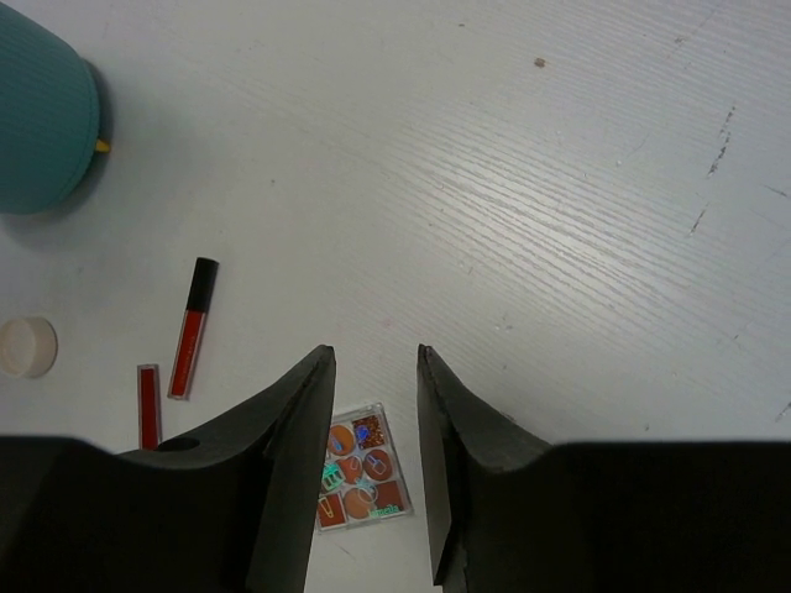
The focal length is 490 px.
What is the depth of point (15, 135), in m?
0.31
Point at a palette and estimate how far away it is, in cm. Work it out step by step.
Pixel: (363, 488)
Endpoints: (338, 416), (365, 522)
Size in pixels = sqrt((365 - 338)^2 + (522 - 416)^2) = 109 px
Actual size: about 6.9 cm
Distance = focal length * actual size / size in pixels = 490 * 6.9 / 109 = 31.0 cm
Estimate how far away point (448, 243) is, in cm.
29.7
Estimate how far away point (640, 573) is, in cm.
2.9
